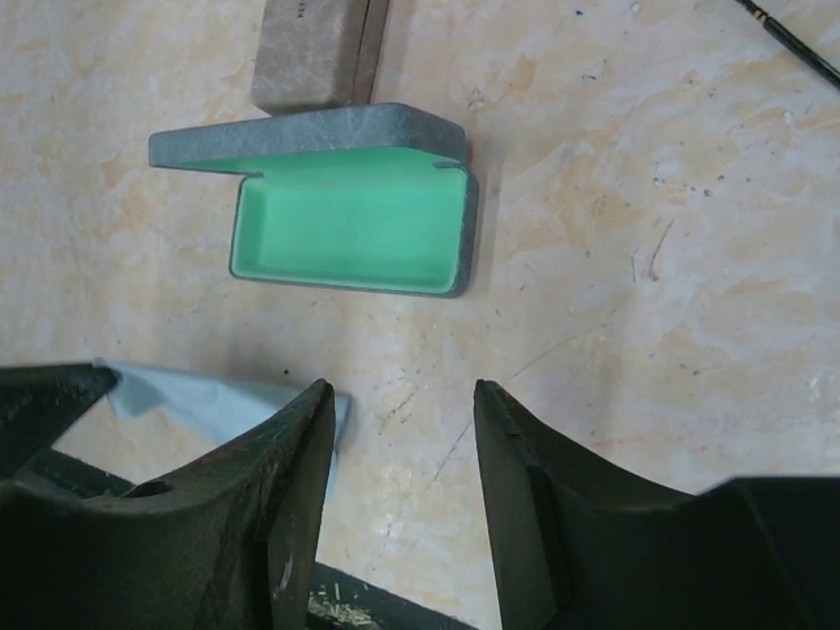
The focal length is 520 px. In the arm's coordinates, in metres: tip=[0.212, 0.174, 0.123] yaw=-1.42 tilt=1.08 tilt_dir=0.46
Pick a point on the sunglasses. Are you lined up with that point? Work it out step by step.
Sunglasses: pixel (790, 34)
Where the gripper would land if it went straight down: (525, 387)
Gap right in the picture ≈ 0.113 m
Gap up in the picture ≈ 0.137 m
Picture right, in the arm's axes = (cos(yaw), sin(yaw)) = (cos(-1.42), sin(-1.42)) = (0.150, -0.989)
Picture up, in the arm's axes = (-sin(yaw), cos(yaw)) = (0.989, 0.150)
Move = gap right × picture right + gap up × picture up = 0.113 × (0.150, -0.989) + 0.137 × (0.989, 0.150) = (0.152, -0.091) m
New position = tip + move = (0.212, 0.174) + (0.152, -0.091) = (0.364, 0.083) m
Length of the move = √(0.152² + (-0.091)²) = 0.177 m
Lined up (within 0.02 m)? 0.177 ≥ 0.02, so no
